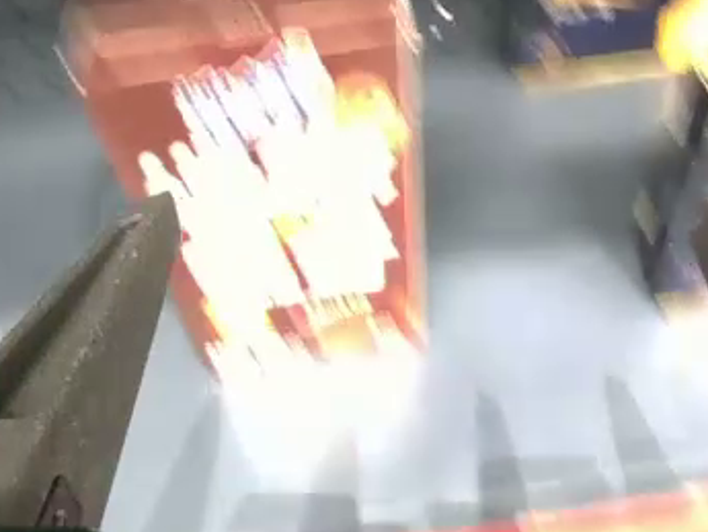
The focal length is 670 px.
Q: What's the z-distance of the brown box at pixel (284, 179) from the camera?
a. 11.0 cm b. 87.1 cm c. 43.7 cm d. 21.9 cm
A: d.
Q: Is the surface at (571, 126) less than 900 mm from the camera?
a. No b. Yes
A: b.
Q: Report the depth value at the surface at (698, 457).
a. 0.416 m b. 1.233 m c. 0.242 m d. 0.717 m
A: c.
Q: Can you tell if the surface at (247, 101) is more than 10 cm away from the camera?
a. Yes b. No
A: a.
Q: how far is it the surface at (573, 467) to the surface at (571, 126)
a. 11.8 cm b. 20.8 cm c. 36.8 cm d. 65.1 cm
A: b.
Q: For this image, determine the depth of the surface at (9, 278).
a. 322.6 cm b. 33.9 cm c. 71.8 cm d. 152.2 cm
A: b.
